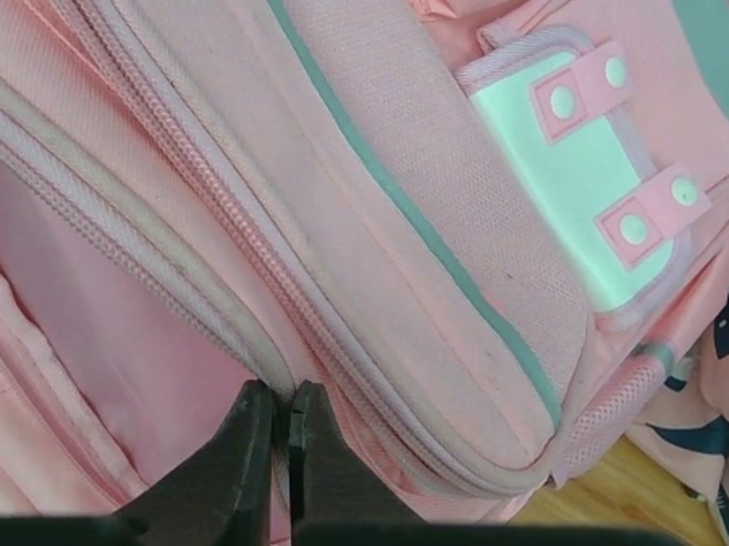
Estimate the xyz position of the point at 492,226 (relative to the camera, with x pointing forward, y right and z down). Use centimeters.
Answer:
(19.0, 3.4, -1.2)

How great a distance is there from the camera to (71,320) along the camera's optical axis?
236mm

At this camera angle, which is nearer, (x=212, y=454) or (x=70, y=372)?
(x=212, y=454)

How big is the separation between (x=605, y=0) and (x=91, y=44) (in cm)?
19.8

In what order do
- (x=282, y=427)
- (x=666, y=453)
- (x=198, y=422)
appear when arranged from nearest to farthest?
1. (x=282, y=427)
2. (x=198, y=422)
3. (x=666, y=453)

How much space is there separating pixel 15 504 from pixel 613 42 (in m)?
0.266

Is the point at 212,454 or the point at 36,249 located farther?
the point at 36,249

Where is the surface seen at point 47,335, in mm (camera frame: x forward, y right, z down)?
(234, -110, 22)

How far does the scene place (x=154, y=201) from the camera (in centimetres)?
13.4

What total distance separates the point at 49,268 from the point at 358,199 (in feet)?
0.427

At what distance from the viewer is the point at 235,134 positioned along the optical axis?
14.1cm

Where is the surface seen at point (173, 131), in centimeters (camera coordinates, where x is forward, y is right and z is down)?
(13.5, -3.7, -2.8)

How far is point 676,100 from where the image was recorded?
27.5cm

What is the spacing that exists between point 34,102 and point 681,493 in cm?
44.6

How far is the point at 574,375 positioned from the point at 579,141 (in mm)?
78

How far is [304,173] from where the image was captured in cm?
15.2

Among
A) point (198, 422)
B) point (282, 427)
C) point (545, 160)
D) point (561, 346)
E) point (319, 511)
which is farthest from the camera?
point (198, 422)

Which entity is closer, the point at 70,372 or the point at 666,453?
the point at 70,372

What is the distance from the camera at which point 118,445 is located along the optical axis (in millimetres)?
241

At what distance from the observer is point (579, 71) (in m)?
0.240

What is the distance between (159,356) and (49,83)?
13.2 cm

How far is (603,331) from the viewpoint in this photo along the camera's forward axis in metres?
0.224

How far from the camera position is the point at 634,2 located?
0.273 m
